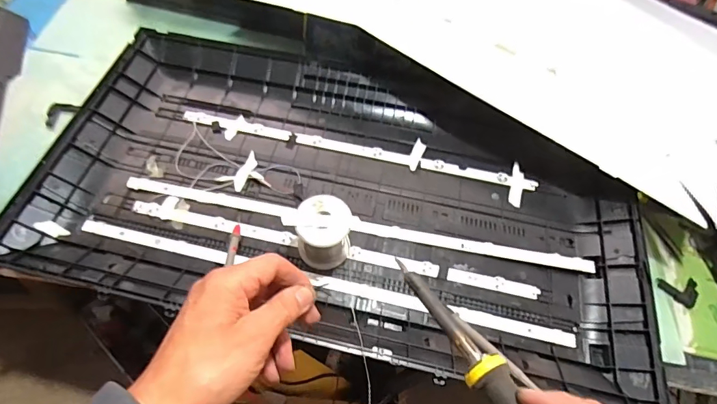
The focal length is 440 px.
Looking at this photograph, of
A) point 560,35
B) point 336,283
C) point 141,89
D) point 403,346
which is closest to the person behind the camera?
point 403,346

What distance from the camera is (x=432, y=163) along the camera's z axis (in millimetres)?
613

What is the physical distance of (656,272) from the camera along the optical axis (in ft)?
1.972

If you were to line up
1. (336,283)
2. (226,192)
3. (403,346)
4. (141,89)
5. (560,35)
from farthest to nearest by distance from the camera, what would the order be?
(560,35), (141,89), (226,192), (336,283), (403,346)

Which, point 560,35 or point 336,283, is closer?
point 336,283

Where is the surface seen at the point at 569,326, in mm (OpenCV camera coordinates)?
(232, 139, 503)

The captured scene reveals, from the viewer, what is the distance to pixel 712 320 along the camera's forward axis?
1.881 ft

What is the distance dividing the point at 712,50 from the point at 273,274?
0.963 metres

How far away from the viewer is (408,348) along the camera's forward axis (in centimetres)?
45.1

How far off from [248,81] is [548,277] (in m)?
0.490

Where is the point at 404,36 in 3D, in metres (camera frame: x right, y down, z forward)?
(0.062, -0.231, 0.641)

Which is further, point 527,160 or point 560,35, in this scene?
point 560,35

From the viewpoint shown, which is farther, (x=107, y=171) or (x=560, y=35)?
(x=560, y=35)

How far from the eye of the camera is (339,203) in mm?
482

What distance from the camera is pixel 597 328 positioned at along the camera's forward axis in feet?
1.615

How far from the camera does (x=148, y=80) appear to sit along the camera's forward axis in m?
0.637

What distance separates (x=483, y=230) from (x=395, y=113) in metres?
0.210

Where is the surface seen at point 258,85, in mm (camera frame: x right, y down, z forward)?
(-152, -173, 661)

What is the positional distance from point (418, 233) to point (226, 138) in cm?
29.5

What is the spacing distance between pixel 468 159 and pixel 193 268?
390 millimetres

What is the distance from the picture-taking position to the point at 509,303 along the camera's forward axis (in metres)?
0.514

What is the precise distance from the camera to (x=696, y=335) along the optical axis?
55.9 cm

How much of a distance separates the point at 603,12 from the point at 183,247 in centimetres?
77.8
